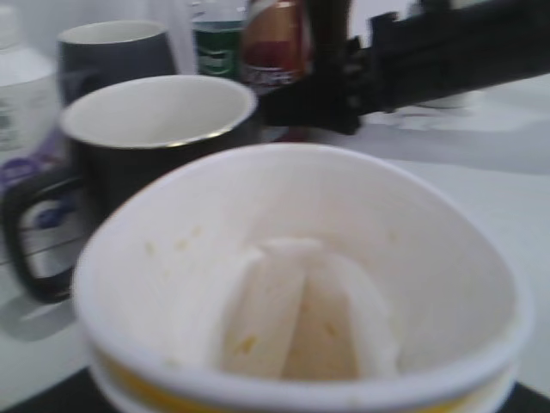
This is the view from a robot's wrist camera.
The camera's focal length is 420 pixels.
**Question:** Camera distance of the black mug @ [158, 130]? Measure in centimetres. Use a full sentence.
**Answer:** The black mug @ [158, 130] has a depth from the camera of 20.3 cm.

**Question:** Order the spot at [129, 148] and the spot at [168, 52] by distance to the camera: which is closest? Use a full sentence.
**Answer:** Checking the spot at [129, 148] against the spot at [168, 52], the one with less depth is the spot at [129, 148].

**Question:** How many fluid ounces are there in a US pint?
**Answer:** 16 fluid ounces

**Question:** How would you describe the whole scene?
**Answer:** A cup with a white, slightly stained interior fills the front of a blurry view of a pale tabletop. Behind it are dark mugs with light interiors and several bottles, including a white one at the left edge. A black mechanical arm reaches in from the upper right.

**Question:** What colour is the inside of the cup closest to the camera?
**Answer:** The inside of the closest cup is white.

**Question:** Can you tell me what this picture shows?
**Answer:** It shows a close-up of a cup with a white inside, with dark mugs, bottles and a black robotic-looking arm behind it on a pale surface.

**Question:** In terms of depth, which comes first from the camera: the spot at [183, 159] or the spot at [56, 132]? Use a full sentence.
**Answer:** In the depth comparison of the spot at [183, 159] and the spot at [56, 132], the closer one is the spot at [183, 159].

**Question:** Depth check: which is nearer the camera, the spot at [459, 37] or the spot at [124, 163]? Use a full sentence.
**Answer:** From the camera's viewpoint, the closer of the spot at [459, 37] and the spot at [124, 163] is the spot at [124, 163].

